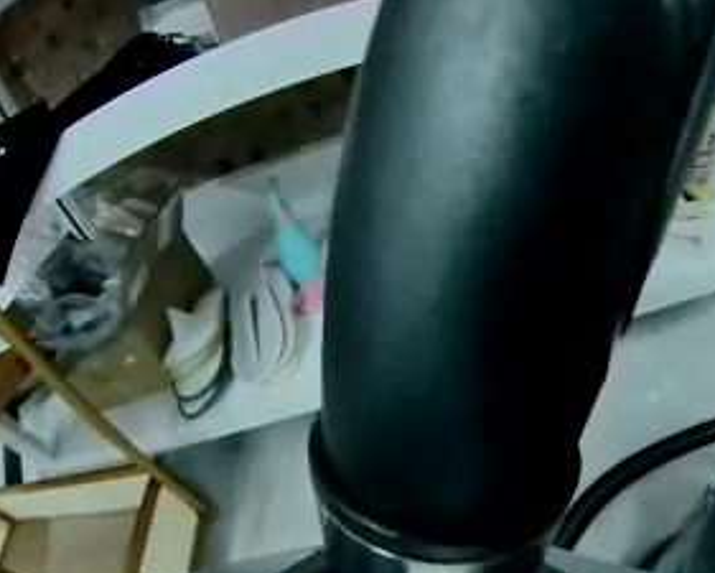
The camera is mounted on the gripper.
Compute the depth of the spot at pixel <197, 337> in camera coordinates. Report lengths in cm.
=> About 60.9 cm.
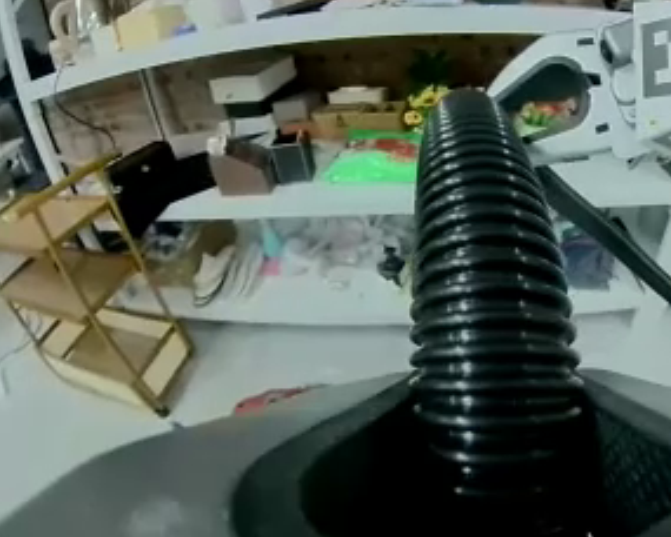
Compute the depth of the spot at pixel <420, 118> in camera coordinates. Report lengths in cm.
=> About 96.2 cm.
